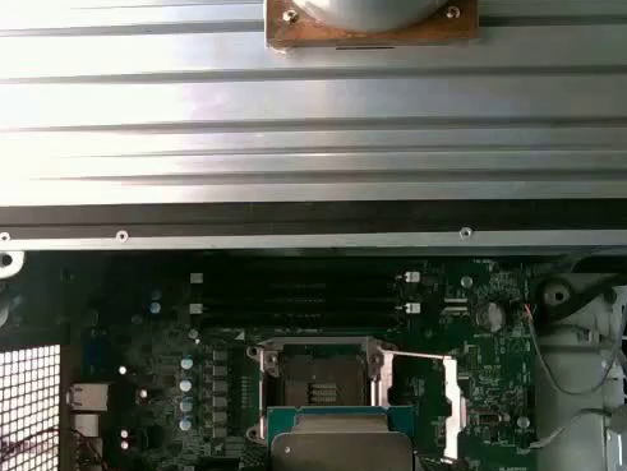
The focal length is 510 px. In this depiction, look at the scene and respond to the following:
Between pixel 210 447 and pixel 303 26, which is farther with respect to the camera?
pixel 303 26

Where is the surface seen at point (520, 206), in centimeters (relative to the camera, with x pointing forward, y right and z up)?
(20.2, 8.2, 1.1)

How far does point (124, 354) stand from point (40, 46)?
0.827ft

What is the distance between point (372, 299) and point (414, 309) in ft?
0.101

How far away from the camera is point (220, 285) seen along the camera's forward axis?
1.136 ft

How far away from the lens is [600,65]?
0.386 m

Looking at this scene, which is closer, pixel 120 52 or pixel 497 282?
pixel 497 282

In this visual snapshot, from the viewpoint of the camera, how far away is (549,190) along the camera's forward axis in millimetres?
376

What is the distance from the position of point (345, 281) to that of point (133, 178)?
180mm

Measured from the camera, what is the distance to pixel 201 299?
336 millimetres

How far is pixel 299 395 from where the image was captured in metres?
0.333

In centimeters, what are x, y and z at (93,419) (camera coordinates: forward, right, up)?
(31.1, -14.0, -11.7)

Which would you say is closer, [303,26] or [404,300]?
[404,300]

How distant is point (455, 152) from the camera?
0.381 m

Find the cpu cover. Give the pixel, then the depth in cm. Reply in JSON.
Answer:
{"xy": [430, 397], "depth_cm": 33.5}

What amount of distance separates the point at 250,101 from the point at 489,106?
179 mm

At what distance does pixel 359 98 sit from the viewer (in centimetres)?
38.8

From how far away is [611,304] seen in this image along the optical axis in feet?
1.173
